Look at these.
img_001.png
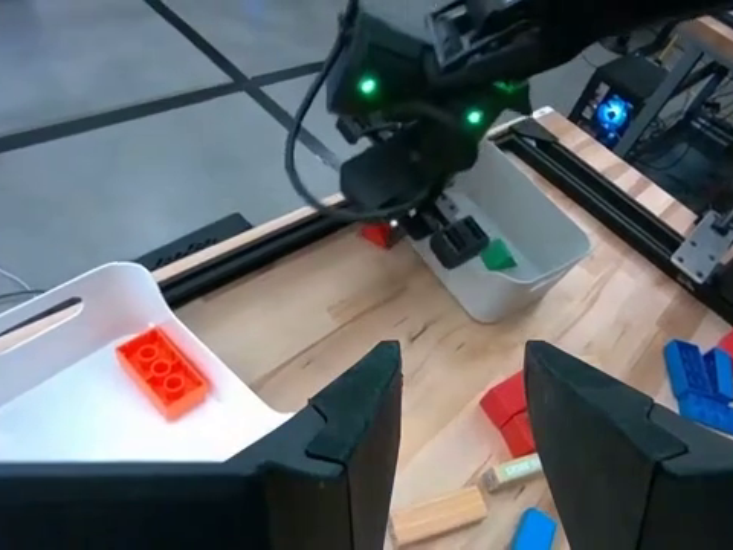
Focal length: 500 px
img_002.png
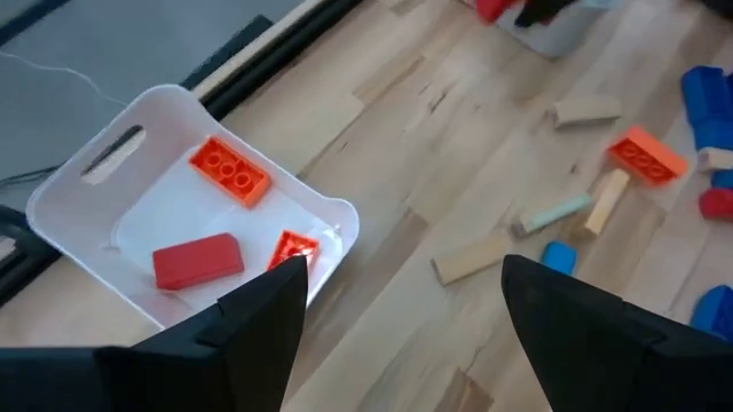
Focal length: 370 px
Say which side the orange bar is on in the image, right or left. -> Right
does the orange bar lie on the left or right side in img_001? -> Left
